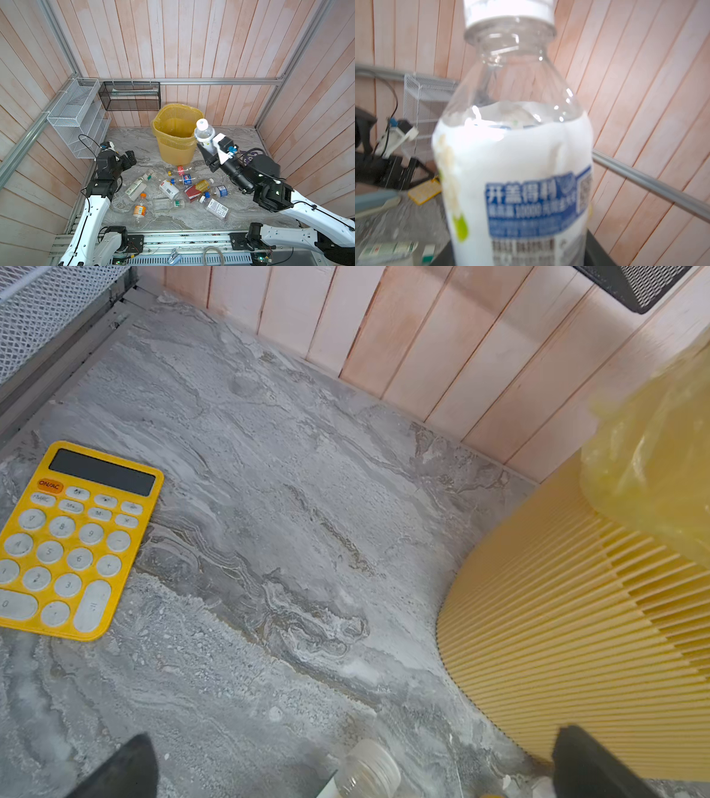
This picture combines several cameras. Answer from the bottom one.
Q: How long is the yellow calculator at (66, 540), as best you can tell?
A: Probably 13.9 centimeters.
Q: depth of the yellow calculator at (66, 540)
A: I'd estimate 29.9 centimeters.
